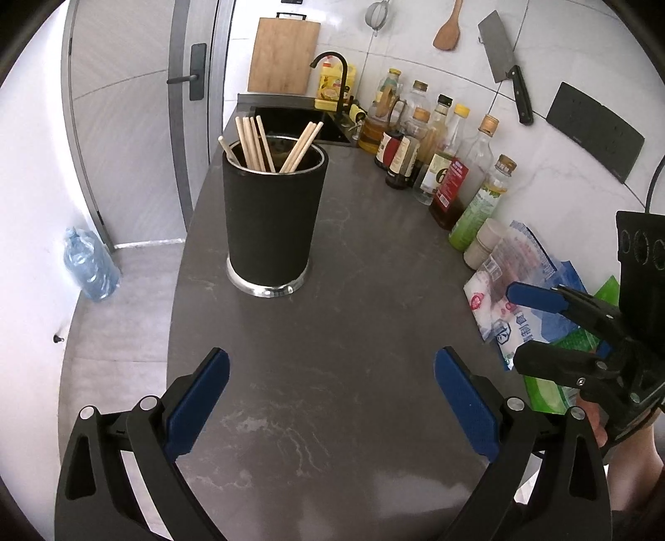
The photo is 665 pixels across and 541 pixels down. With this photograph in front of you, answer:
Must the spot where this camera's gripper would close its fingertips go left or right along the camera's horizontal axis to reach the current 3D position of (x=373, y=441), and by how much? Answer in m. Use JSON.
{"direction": "right", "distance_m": 0.042}

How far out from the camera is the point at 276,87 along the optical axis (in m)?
0.86

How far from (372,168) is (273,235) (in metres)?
0.46

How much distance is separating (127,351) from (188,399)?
1377 millimetres

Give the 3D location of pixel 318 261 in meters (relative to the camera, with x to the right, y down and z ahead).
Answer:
(-0.023, -0.025, 0.371)

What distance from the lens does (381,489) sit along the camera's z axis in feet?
0.63

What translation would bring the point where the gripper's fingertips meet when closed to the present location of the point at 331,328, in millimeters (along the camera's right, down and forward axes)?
(-2, 25, 175)

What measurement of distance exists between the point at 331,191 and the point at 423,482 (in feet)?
1.67

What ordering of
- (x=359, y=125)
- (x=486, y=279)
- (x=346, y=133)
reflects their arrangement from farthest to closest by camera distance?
(x=346, y=133), (x=359, y=125), (x=486, y=279)

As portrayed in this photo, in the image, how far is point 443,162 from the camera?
0.46 meters

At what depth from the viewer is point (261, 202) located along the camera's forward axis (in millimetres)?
219

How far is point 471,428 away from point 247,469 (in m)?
0.22

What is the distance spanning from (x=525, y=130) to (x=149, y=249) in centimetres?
188.3

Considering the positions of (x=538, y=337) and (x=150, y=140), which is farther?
(x=150, y=140)

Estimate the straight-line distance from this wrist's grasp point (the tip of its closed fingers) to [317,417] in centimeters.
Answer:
15.0

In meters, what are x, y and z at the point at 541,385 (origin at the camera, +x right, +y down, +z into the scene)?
(0.311, 0.159, 0.265)

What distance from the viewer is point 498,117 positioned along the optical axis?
35.6cm

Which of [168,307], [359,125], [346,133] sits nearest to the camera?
[359,125]

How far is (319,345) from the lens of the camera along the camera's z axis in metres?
0.29

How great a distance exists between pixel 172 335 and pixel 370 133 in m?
0.70

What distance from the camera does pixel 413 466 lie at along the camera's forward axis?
212mm

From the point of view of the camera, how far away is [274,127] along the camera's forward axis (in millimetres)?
953

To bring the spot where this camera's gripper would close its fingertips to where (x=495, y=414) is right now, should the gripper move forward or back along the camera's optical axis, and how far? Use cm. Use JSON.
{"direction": "back", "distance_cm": 6.8}

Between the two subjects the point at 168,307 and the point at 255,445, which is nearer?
the point at 255,445

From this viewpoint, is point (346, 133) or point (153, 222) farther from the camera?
point (153, 222)

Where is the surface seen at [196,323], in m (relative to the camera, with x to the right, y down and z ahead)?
(-0.163, 0.052, 0.270)

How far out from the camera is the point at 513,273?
301 mm
